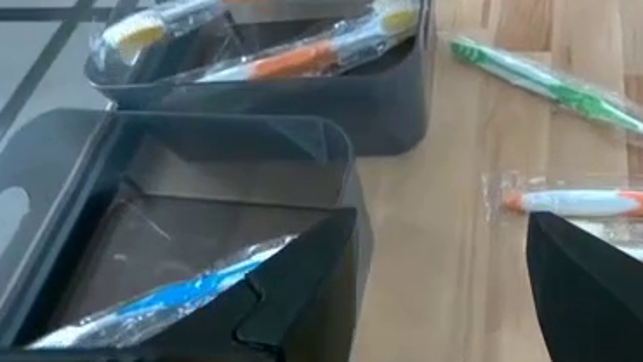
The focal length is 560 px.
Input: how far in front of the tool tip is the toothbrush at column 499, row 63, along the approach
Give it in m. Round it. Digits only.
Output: 0.28
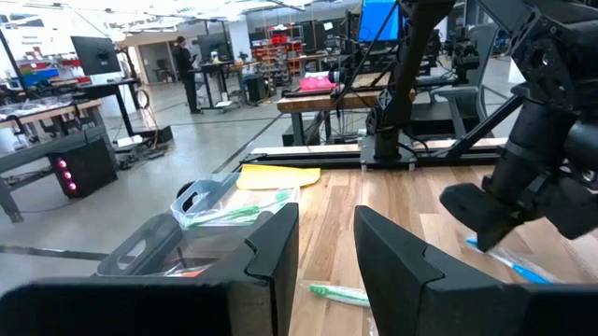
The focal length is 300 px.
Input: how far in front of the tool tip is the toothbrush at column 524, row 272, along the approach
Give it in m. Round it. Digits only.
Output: 0.22
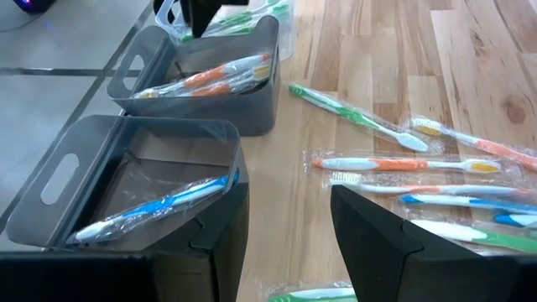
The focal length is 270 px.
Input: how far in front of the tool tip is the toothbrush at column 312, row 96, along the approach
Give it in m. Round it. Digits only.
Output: 0.28
